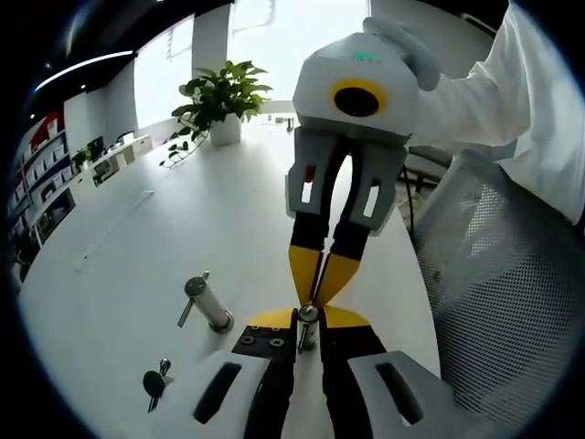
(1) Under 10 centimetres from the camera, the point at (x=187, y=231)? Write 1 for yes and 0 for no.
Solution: 0
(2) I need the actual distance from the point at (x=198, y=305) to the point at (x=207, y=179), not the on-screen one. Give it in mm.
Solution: Roughly 382 millimetres in a straight line.
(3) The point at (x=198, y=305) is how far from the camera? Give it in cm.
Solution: 12.2 centimetres.
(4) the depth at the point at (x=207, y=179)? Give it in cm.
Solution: That's 42.5 centimetres.
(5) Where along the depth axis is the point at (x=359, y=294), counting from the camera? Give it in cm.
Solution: 19.4 centimetres.
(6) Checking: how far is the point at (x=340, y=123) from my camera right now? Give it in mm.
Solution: The depth is 102 millimetres.
